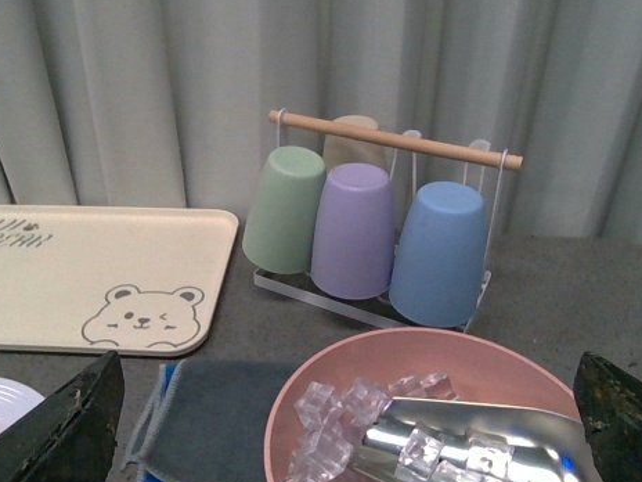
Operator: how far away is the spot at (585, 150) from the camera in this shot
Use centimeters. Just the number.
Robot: 67.9
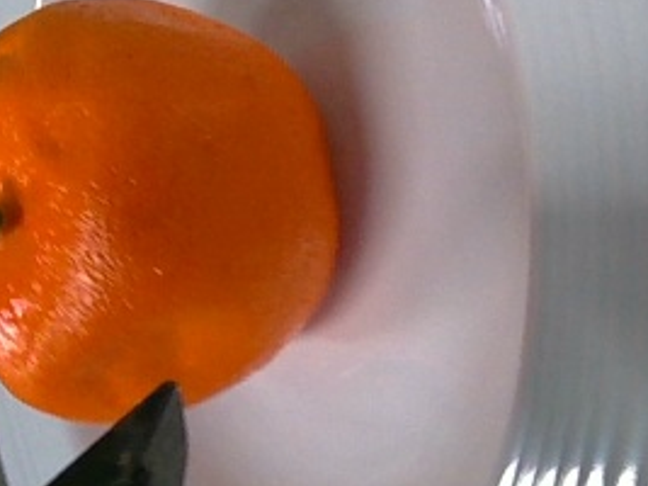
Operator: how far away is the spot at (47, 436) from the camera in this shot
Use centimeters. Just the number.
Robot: 24.2
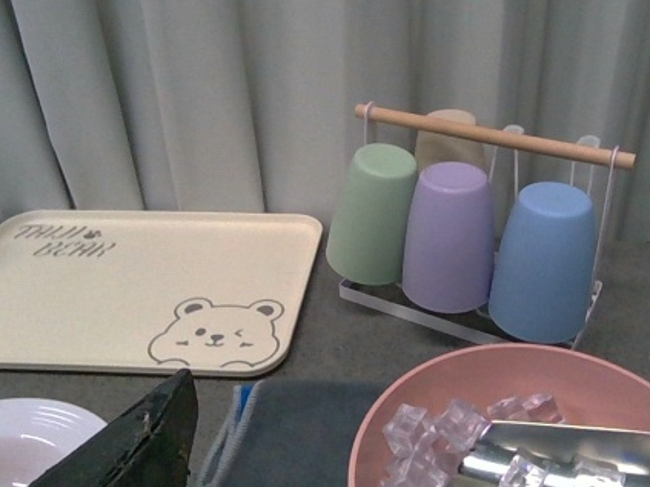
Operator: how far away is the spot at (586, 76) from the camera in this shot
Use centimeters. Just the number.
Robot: 61.9
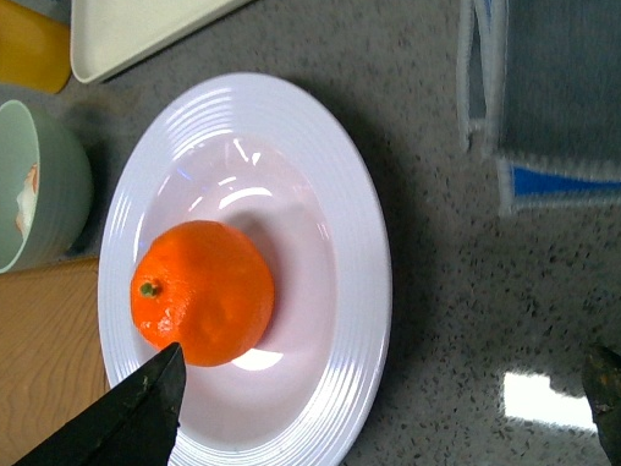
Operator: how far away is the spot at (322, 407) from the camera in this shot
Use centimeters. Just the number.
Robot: 20.4
